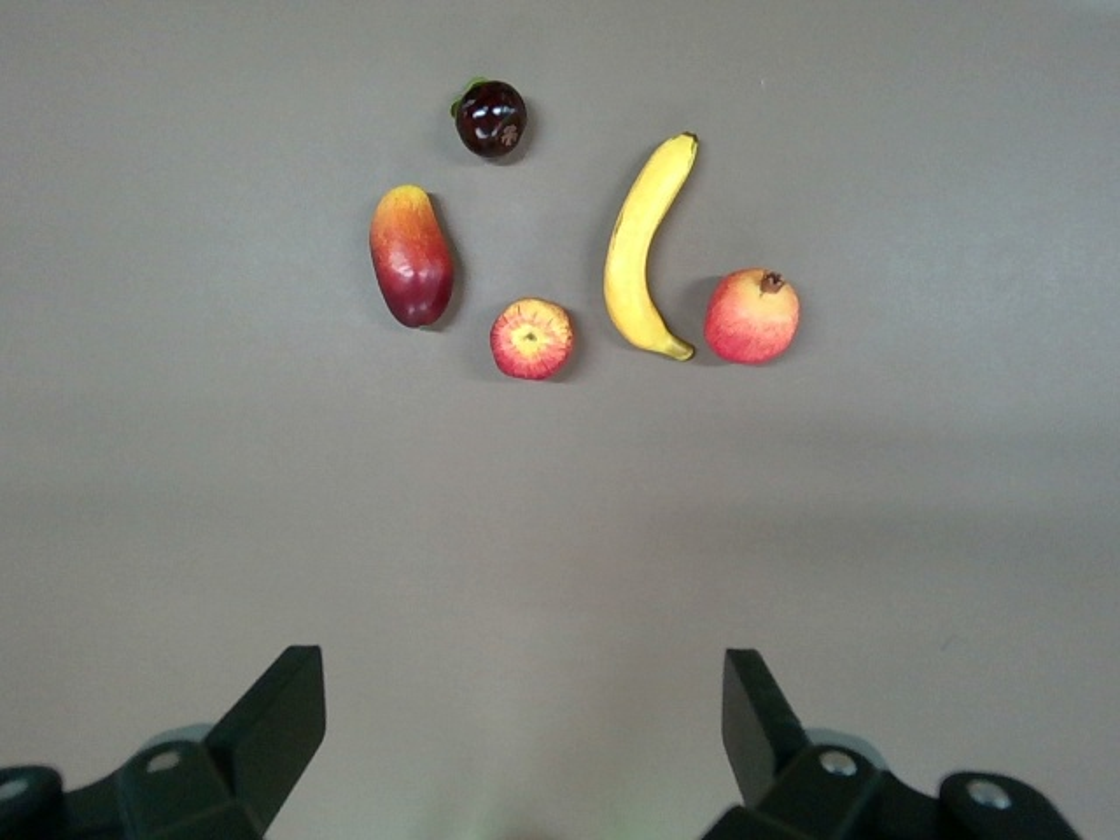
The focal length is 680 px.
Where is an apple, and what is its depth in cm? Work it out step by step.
Position in the image: (753, 307)
Edge pixels: (751, 268), (751, 363)
Size in pixels = 363 - 268 = 95 px
Actual size ~ 7.6 cm
Depth = focal length * actual size / size in pixels = 680 * 7.6 / 95 = 54.4 cm
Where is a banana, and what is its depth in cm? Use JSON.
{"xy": [658, 182], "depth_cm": 56.7}
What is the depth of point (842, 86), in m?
0.578
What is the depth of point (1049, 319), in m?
0.592
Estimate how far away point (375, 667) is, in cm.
69.0
